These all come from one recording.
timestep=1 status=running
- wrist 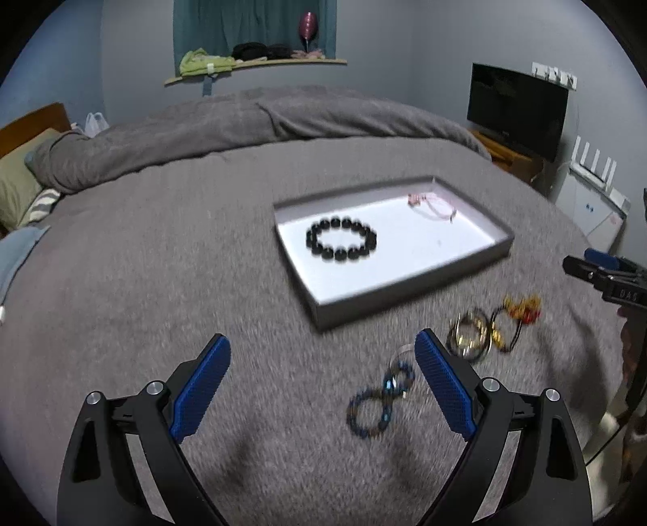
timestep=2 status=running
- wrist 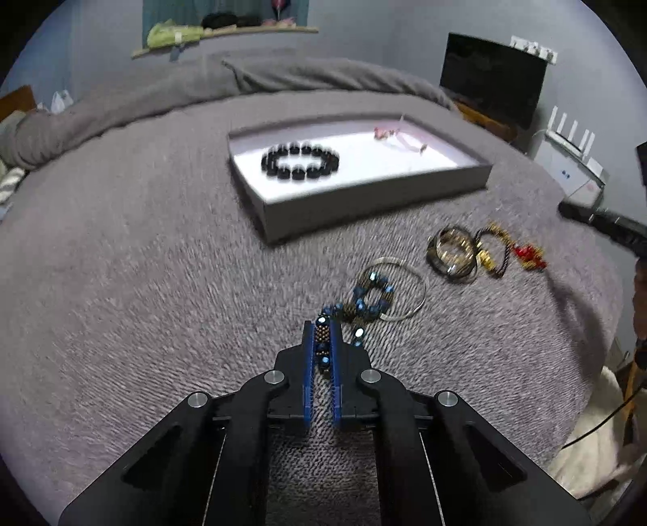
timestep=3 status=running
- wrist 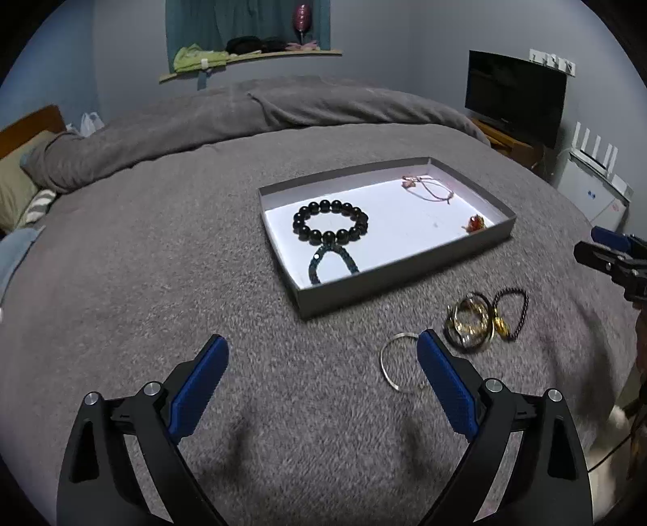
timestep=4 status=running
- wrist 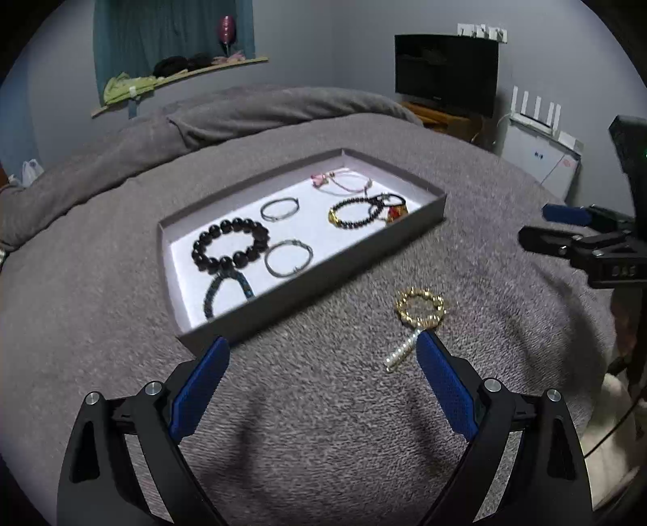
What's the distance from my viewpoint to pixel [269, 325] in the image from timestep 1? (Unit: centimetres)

22.6 centimetres.

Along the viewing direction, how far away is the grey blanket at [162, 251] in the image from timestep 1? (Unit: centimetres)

31.5 centimetres.

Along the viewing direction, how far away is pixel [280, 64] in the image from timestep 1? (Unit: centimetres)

161.8 centimetres.

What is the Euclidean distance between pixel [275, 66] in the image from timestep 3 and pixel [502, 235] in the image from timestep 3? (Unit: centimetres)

226.6 centimetres.

